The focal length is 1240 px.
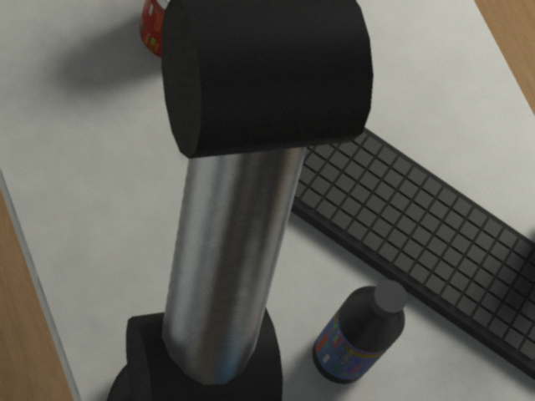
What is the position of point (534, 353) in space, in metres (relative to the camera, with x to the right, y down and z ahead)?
(0.267, 0.153, 1.234)

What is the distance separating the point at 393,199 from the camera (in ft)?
4.19

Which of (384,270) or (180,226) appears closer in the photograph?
(180,226)

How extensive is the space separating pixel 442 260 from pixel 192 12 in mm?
618

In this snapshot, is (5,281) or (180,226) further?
(5,281)

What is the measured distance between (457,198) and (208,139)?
0.63 meters

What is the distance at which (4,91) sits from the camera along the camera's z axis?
1250 mm

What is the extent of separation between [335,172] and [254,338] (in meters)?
0.37

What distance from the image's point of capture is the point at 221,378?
94.8 cm

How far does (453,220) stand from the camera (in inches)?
50.43

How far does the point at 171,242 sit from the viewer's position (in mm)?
1218

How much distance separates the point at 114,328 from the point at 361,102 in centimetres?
51.0

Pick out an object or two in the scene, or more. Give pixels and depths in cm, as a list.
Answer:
- bottle [360, 332]: 109.1 cm

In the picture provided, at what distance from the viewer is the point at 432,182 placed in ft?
4.25

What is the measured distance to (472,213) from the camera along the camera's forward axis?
1.29m

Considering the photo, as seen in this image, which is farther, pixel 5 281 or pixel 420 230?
pixel 5 281

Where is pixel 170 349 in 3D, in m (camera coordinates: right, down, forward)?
(-0.073, 0.114, 0.940)

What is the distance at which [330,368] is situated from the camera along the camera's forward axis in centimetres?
116.9
